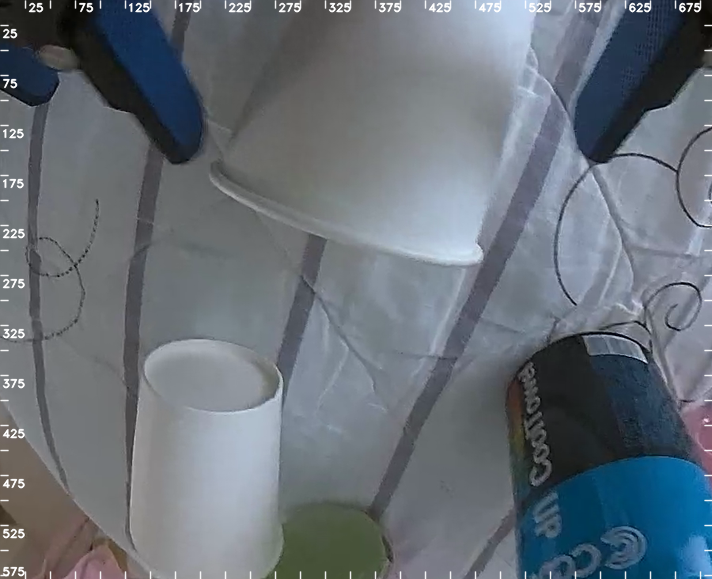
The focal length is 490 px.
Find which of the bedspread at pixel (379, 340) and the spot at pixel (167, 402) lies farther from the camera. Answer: From the camera's viewpoint, the farther of the bedspread at pixel (379, 340) and the spot at pixel (167, 402) is the bedspread at pixel (379, 340).
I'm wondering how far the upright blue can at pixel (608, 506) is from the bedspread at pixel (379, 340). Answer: The real-world distance between the bedspread at pixel (379, 340) and the upright blue can at pixel (608, 506) is approximately 10.1 cm.
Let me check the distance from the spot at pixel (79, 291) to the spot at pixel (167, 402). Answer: The distance separating the spot at pixel (79, 291) and the spot at pixel (167, 402) is roughly 8.4 cm.
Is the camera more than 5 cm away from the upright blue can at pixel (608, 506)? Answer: yes
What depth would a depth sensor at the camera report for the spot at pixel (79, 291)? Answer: The spot at pixel (79, 291) lies at roughly 19.1 cm from the camera.
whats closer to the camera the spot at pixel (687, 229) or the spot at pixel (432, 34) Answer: Between the spot at pixel (687, 229) and the spot at pixel (432, 34), the one that comes first in depth is the spot at pixel (432, 34).
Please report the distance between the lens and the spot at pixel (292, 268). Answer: Looking through the camera, the spot at pixel (292, 268) is about 17.2 cm away.
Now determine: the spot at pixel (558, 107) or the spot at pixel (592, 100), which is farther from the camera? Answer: Of the spot at pixel (558, 107) and the spot at pixel (592, 100), the more distant from the viewpoint is the spot at pixel (558, 107).
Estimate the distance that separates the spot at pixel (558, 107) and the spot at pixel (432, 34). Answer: The segment joining the spot at pixel (558, 107) and the spot at pixel (432, 34) has a length of 7.0 cm.
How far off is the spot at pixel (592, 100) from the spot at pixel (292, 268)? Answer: A straight line from the spot at pixel (292, 268) to the spot at pixel (592, 100) would be 11.4 cm long.
